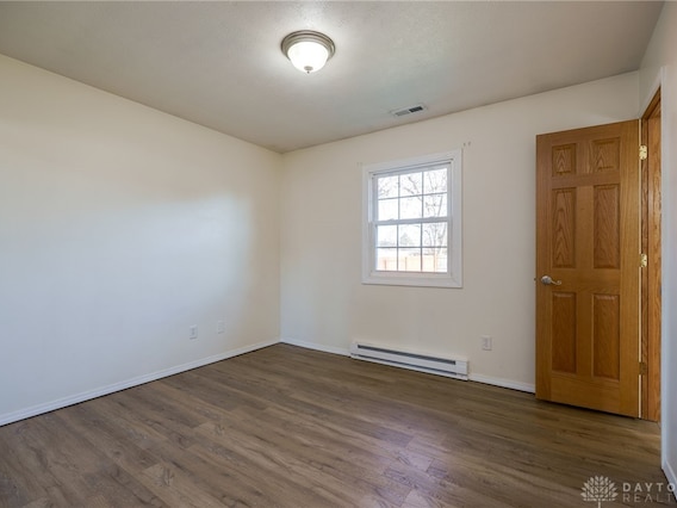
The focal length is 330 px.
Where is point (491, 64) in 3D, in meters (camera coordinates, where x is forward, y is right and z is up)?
(2.47, 1.14, 1.41)

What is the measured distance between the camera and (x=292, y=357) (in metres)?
3.89

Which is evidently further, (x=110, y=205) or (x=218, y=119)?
(x=218, y=119)

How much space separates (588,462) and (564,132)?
2.31 m

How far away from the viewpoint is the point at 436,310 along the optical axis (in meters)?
3.38

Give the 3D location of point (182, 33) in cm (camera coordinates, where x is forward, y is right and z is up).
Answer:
(211, -102, 143)

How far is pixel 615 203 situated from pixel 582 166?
1.19ft

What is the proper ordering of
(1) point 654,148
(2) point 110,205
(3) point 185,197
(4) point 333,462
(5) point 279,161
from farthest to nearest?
(5) point 279,161 → (3) point 185,197 → (2) point 110,205 → (1) point 654,148 → (4) point 333,462

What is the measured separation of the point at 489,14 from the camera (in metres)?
1.96

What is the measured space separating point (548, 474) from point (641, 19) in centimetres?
269

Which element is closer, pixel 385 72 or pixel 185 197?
pixel 385 72

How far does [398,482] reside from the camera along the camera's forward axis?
174 cm

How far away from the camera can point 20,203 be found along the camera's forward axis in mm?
2367

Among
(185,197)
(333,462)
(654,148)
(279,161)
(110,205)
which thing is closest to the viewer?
(333,462)

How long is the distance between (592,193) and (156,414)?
3.73 metres

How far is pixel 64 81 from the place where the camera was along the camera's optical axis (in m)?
2.59

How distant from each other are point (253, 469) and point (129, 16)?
2759 millimetres

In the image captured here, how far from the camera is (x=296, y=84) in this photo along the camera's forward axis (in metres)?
2.74

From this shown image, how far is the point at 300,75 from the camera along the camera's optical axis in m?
2.61

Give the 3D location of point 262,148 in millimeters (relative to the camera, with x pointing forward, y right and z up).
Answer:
(4359, -1016, 1411)

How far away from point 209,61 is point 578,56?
2670 millimetres

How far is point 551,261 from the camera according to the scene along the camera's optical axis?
2.69m

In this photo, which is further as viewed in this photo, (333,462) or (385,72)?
(385,72)
